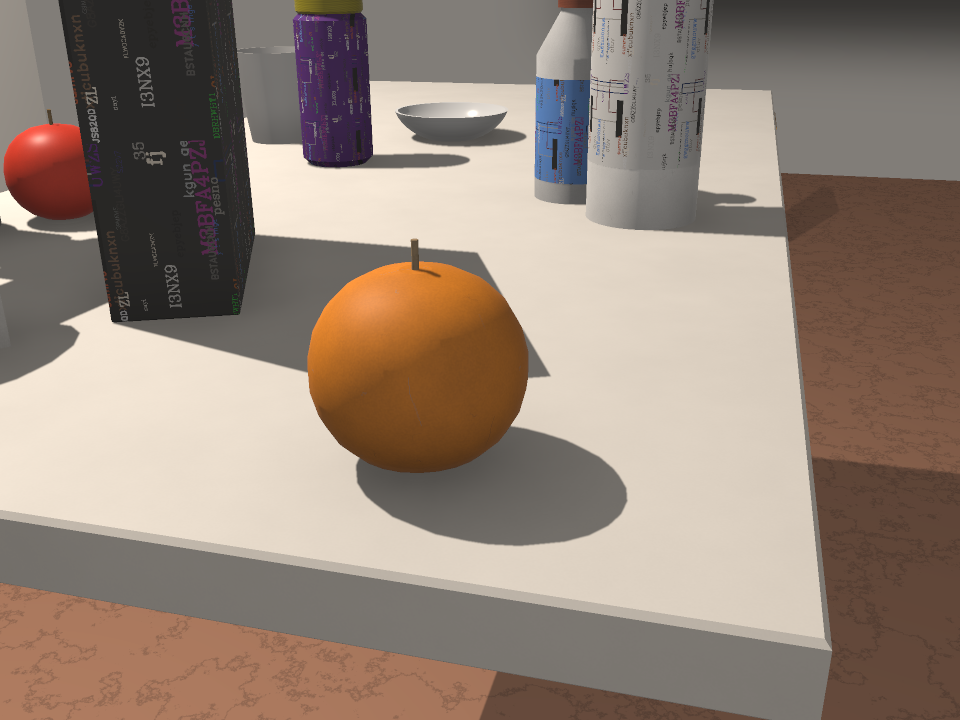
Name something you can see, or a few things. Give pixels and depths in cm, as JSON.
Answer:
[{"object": "bottle", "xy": [564, 106], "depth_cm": 67.5}, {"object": "jar", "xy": [333, 82], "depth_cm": 80.2}]

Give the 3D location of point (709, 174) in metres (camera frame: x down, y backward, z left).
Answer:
(-0.155, -0.796, -0.192)

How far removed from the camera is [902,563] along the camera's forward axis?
1699 mm

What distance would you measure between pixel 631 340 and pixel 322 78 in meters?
0.47

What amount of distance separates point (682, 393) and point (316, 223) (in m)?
0.34

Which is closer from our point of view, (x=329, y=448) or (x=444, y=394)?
(x=444, y=394)

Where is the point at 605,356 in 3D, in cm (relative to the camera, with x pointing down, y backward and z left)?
(-0.2, -43.0, -5.7)

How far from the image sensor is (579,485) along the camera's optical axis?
32.4 cm

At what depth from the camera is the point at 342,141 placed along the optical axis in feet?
2.69

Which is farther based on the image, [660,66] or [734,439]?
[660,66]

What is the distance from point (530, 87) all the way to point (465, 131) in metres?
0.47

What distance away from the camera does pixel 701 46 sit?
23.59 inches

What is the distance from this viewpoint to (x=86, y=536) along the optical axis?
11.97 inches

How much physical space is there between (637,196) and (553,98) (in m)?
0.11

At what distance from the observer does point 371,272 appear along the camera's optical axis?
1.055 feet

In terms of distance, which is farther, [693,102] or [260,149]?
[260,149]

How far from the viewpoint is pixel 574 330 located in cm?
46.1

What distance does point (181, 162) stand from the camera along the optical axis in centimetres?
45.1
